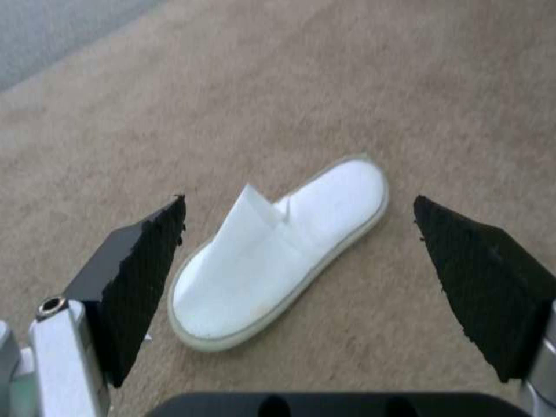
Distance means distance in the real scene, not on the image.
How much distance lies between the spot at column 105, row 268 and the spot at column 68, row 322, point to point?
1.6 cm
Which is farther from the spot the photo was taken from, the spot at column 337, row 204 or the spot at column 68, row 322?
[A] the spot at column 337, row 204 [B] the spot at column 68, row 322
A
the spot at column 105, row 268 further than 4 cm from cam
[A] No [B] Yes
B
